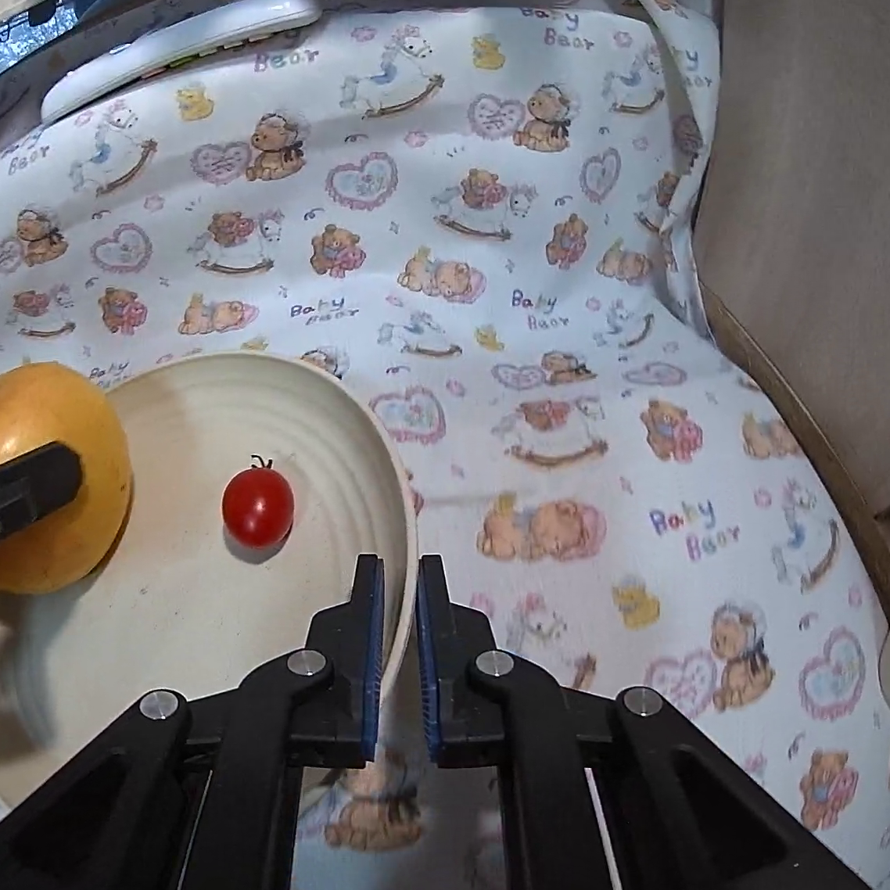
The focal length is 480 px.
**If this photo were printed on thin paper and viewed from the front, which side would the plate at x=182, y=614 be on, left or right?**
left

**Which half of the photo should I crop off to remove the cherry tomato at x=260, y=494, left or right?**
left

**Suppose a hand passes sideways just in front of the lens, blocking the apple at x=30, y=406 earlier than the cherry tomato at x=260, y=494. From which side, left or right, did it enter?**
left

